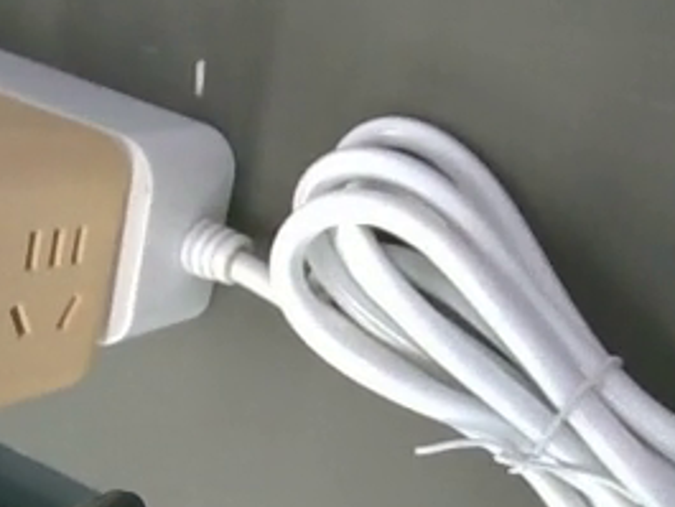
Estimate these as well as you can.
Give the depth of the spot at 523,487 relative to the camera. Answer in mm. A rough figure will do. Leave out the unit. -> 223
Range to the spot at 640,406, in mm? A rough figure will do. Leave out the unit. -> 181
Give the 3D distance separating the spot at 640,406 and the spot at 276,113. Answer in mm. A rough figure will do. Leave out the unit. -> 108
What's the z-distance of the spot at 146,210 from the camera, in mm? A rough figure will do. Leave out the unit. -> 220
Please tell me the depth of the spot at 546,87 as seen from the camera. Answer in mm. A rough figure will do. Leave out the unit. -> 208
Next, the distance between the spot at 648,291 and the spot at 523,487. Answer in mm. A rough figure will do. Leave out the unit. -> 55
If I'm looking through this camera, how far away is the spot at 467,449, in mm? A rough figure will do. Leave out the unit. -> 229
